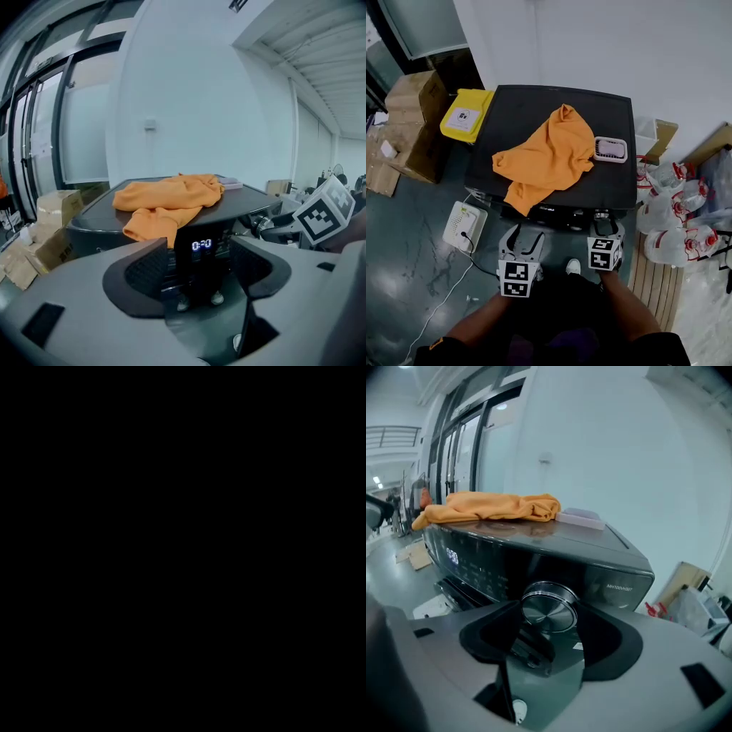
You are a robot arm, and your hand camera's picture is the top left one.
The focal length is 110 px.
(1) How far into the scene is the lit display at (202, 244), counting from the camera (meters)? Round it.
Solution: 0.20 m.
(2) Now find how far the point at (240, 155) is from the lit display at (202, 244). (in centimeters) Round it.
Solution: 107 cm.
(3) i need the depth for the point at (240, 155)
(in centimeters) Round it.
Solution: 101 cm.
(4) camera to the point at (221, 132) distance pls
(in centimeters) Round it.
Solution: 93 cm.
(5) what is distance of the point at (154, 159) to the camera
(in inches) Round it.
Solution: 36 in.
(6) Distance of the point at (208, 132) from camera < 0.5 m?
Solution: No.
